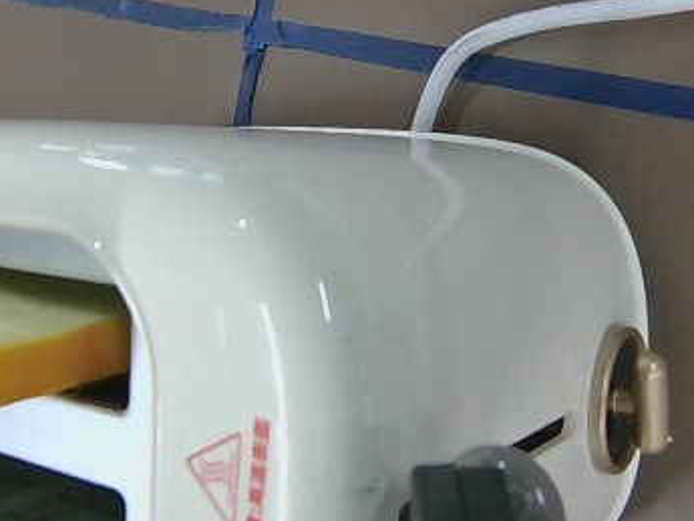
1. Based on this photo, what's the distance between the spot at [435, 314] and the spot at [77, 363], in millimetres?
78 millimetres.
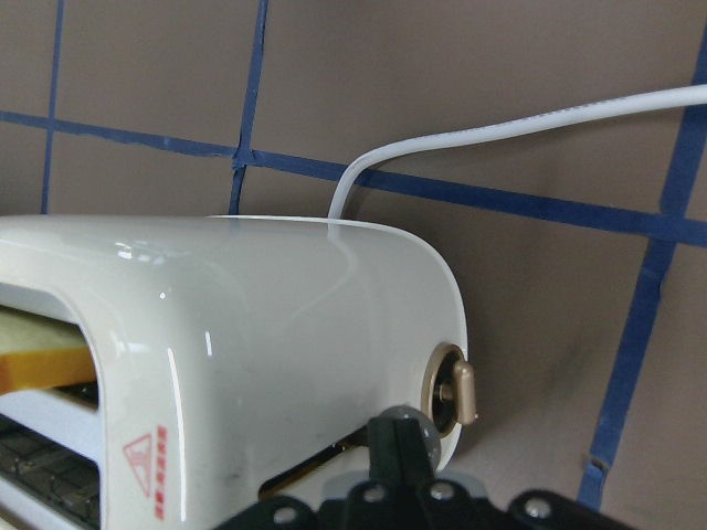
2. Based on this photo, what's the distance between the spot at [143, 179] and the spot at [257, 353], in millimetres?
296 millimetres.
